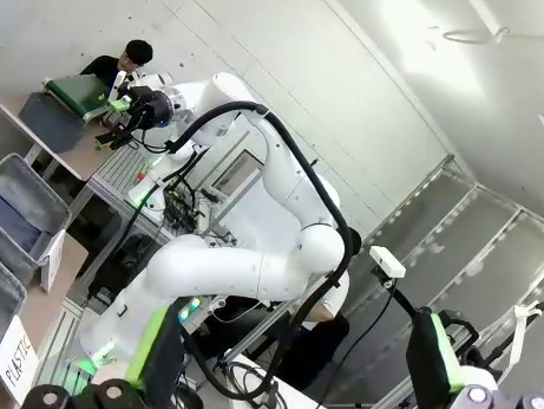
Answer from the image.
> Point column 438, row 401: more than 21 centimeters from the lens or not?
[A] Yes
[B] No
B
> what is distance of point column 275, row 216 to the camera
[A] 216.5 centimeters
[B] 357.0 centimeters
A
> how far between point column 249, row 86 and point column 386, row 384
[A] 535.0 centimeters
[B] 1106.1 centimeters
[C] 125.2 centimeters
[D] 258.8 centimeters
D
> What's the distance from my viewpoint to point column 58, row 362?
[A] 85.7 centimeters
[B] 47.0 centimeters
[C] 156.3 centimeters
A
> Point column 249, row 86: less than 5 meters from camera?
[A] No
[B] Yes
B
